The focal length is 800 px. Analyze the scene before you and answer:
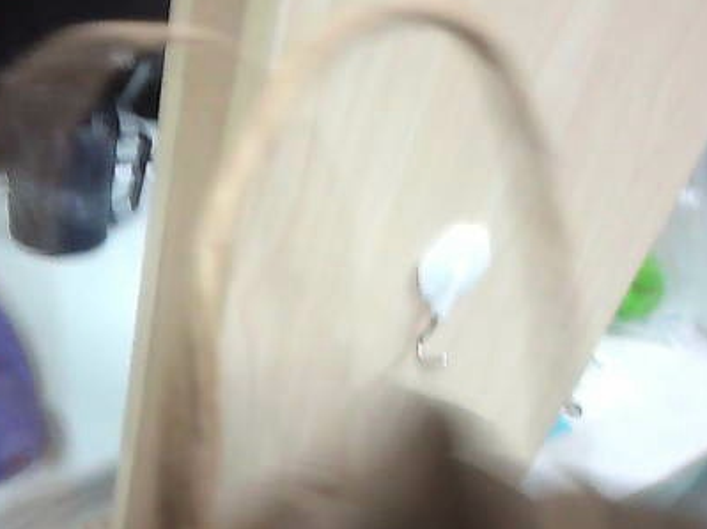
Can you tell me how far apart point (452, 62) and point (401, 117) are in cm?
2.2

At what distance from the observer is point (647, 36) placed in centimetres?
28.9

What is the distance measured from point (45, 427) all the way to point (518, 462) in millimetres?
269

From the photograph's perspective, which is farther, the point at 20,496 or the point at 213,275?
the point at 20,496

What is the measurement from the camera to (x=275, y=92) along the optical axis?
8.80 inches

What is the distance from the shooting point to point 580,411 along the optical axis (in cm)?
69.3

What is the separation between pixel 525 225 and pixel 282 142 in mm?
115

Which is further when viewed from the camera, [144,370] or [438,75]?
[144,370]

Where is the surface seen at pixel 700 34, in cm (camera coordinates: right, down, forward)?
(12.3, -8.1, 30.2)

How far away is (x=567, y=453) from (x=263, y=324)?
447 millimetres

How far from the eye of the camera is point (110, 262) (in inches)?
23.72

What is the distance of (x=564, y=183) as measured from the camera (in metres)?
0.308

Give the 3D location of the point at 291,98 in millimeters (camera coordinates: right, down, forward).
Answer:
(-17, -46, 227)

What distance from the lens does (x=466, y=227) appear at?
0.293 metres

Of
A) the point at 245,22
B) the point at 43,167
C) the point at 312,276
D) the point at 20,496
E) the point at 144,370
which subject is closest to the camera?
the point at 245,22

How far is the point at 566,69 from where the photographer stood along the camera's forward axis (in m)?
0.277

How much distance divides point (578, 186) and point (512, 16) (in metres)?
0.084

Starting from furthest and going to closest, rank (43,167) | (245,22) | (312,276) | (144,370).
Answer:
1. (43,167)
2. (144,370)
3. (312,276)
4. (245,22)

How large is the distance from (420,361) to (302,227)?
0.309 ft

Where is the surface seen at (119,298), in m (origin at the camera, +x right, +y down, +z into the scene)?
(-0.169, 0.024, 0.571)

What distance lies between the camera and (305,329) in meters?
0.278

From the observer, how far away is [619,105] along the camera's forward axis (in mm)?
300

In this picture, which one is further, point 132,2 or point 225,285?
point 132,2
